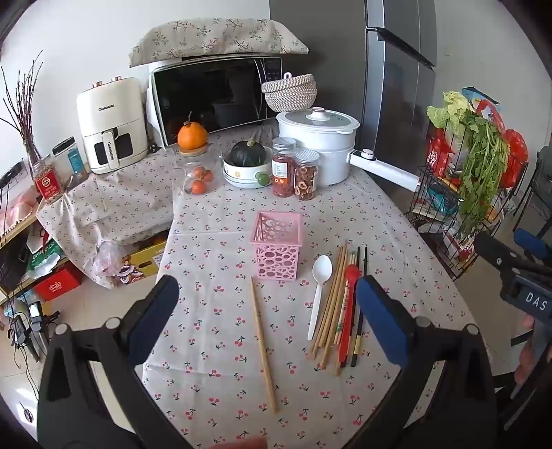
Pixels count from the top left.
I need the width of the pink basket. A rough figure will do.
I'd say 71 millimeters.
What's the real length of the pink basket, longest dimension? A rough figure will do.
Around 117 millimeters, longest side.
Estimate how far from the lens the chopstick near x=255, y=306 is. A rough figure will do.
Close to 322 millimeters.
